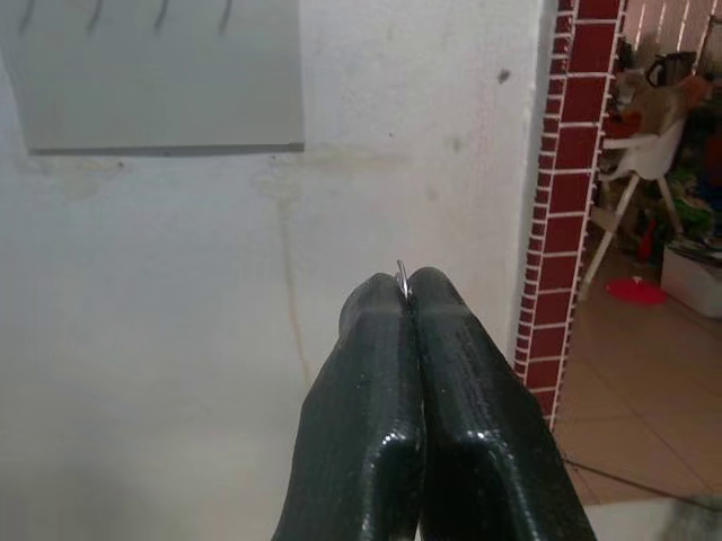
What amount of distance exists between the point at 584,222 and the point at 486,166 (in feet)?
0.46

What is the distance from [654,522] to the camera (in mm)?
1031

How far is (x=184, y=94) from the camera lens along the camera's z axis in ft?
1.65

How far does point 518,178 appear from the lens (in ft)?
1.89

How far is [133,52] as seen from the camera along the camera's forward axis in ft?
1.58

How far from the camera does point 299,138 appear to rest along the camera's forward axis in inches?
20.94

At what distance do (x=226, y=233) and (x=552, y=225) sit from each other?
1.328 feet

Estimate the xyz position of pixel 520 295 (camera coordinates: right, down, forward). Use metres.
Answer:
(0.220, 0.043, 0.630)

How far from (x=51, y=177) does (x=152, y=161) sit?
0.12 m

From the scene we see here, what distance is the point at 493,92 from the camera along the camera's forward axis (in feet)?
1.76

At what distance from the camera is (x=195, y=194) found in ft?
1.79

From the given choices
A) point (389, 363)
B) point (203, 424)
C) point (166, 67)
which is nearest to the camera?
point (389, 363)

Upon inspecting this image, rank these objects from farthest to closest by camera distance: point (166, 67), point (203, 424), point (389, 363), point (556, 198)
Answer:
1. point (203, 424)
2. point (556, 198)
3. point (166, 67)
4. point (389, 363)

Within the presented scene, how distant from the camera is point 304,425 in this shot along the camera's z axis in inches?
2.44

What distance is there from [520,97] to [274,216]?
1.069 ft

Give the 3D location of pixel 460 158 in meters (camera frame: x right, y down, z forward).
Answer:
(0.122, -0.130, 0.560)

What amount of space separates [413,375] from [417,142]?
1.688ft

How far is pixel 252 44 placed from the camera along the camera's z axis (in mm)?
490

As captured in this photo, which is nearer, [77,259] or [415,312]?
[415,312]

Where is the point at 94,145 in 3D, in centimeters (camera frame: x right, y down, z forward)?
(-30.0, -13.4, 51.6)

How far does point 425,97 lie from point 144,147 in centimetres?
32.6
